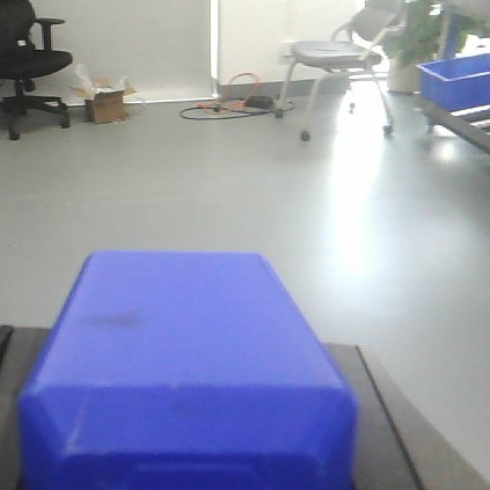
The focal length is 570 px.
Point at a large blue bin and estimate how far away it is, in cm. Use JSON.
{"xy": [189, 410], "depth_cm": 7.1}
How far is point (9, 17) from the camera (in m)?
3.190
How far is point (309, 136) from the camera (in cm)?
318.1
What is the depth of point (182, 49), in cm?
377.5
